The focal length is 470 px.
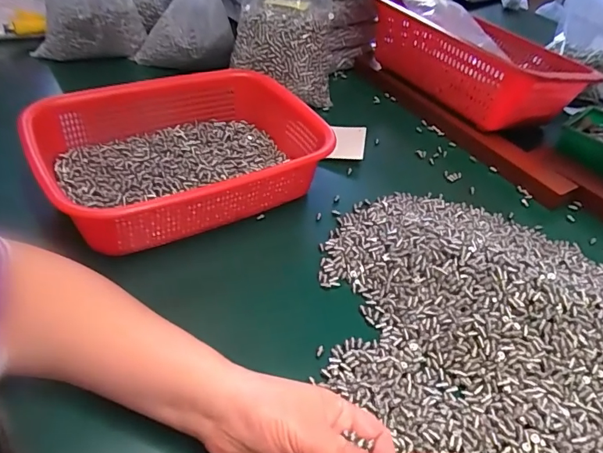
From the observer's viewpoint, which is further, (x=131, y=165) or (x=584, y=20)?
(x=584, y=20)

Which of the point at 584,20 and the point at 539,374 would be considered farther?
the point at 584,20

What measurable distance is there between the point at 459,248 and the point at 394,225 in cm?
7.5

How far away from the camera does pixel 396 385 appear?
36.5cm

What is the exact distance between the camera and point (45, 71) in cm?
74.6

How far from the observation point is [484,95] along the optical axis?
2.071 feet

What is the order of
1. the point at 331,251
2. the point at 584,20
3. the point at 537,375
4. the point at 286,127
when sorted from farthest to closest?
1. the point at 584,20
2. the point at 286,127
3. the point at 331,251
4. the point at 537,375

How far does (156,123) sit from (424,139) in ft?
1.22

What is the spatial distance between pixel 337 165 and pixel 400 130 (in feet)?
0.48

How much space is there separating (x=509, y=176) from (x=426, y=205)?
159mm

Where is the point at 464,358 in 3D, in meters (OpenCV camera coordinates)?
(0.136, 0.110, 0.389)

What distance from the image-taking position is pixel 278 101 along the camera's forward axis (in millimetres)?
577

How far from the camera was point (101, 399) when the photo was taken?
0.33m

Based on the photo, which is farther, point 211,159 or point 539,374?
point 211,159

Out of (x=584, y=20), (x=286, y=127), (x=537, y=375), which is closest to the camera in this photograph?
(x=537, y=375)

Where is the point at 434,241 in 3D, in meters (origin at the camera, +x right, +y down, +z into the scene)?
(0.128, 0.014, 0.450)

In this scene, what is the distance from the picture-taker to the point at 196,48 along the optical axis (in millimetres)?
718

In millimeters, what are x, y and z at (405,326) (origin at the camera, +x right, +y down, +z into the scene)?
(91, 88, 411)

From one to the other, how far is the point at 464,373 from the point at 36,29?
33.32 inches

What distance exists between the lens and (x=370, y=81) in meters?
0.79

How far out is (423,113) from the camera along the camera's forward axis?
2.278 feet

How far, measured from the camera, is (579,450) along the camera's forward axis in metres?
0.34

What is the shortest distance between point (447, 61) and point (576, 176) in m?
0.23
